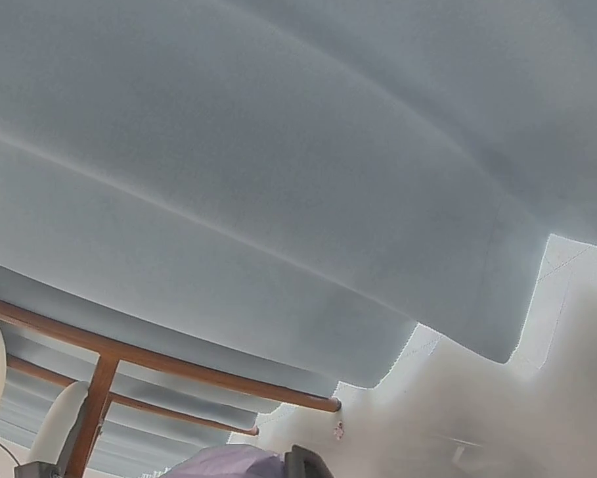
Depth-wise, the spot at x=533, y=310 or the spot at x=587, y=191: which comes first?
Answer: The spot at x=587, y=191.
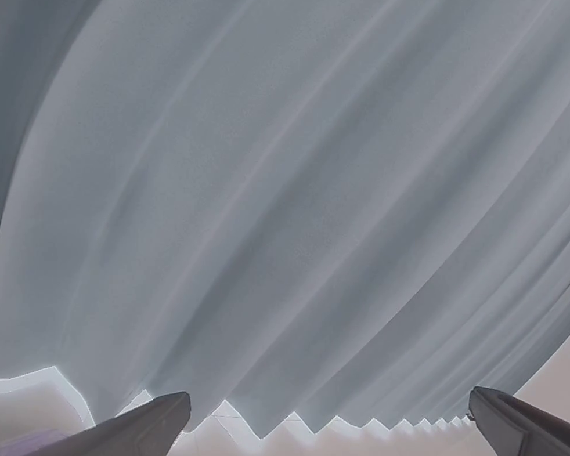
Depth-wise, the spot at x=227, y=429 or the spot at x=51, y=200: which comes first?
Answer: The spot at x=51, y=200.
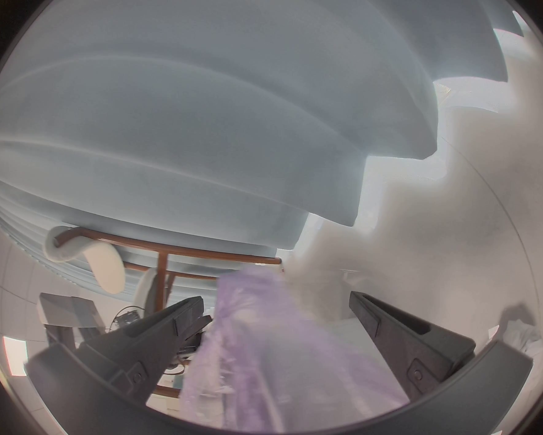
Depth-wise, the spot at x=262, y=178 or the spot at x=373, y=190: which comes first?
Answer: The spot at x=262, y=178.
